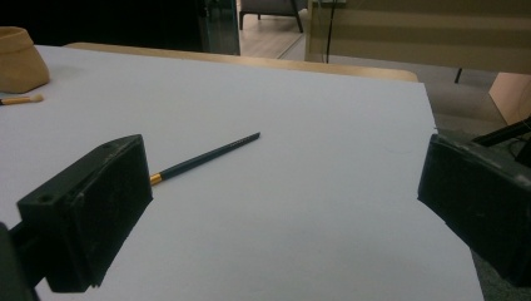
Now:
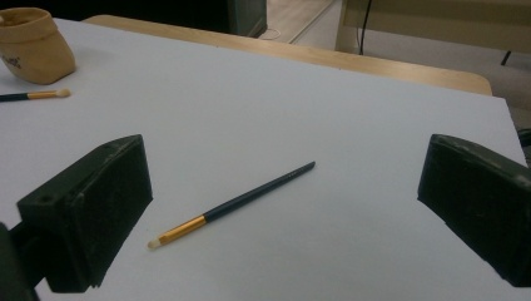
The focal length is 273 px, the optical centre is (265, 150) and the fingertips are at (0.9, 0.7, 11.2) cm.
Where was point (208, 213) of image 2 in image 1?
[165, 171]
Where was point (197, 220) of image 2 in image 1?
[154, 177]
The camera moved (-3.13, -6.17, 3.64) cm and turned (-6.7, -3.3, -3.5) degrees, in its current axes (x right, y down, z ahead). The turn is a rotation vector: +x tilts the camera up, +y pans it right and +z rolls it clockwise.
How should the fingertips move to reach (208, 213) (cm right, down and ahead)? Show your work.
Same point in image 1: (165, 171)
Lens distortion: small
Corrected for the turn = (165, 171) rotated by (6.7, 3.3, 3.5) degrees = (182, 133)
Parallax in y = 133 − 213 = -80 px
Pixels from centre = 133 − 150 = -17 px
Depth = (focal length × move down − pixels from centre × move ahead) ÷ parallax = (273 × (-6.17) − (-17) × 3.64) ÷ (-80) = (-1684.41 − (-61.88)) ÷ (-80) = -1622.53 ÷ (-80) = 20.3 cm
Right of the camera = (x − centre x) × depth ÷ focal length = (208 − 265) × 20.3 ÷ 273 = -4.2 cm
Down from the camera = (y − centre y) × depth ÷ focal length = (213 − 150) × 20.3 ÷ 273 = 4.7 cm
From the fingertips = (right, down, depth) − fingertips = (-4.2, 4.7, 20.3) − (0.9, 0.7, 11.2) = (-5.1, 4.0, 9.1) cm
Would closing now pinch that exact spot? no
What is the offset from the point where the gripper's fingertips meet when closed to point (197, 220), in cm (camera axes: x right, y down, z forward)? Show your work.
Same point in image 1: (154, 177)
Lens distortion: small
Corrected for the turn = (154, 177) rotated by (6.7, 3.3, 3.5) degrees = (172, 139)
Parallax in y = 139 − 220 = -81 px
Pixels from centre = 139 − 150 = -11 px
Depth = (focal length × move down − pixels from centre × move ahead) ÷ parallax = (273 × (-6.17) − (-11) × 3.64) ÷ (-81) = (-1684.41 − (-40.04)) ÷ (-81) = -1644.37 ÷ (-81) = 20.3 cm
Right of the camera = (x − centre x) × depth ÷ focal length = (197 − 265) × 20.3 ÷ 273 = -5.1 cm
Down from the camera = (y − centre y) × depth ÷ focal length = (220 − 150) × 20.3 ÷ 273 = 5.2 cm
From the fingertips = (right, down, depth) − fingertips = (-5.1, 5.2, 20.3) − (0.9, 0.7, 11.2) = (-6.0, 4.5, 9.1) cm
Would closing now pinch that exact spot? no
